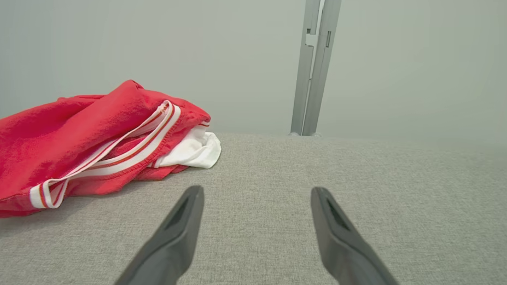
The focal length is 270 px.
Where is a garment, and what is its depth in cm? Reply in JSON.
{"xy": [87, 143], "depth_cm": 27.4}
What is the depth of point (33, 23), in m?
0.619
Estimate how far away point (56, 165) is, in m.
0.261
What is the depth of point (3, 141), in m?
0.263
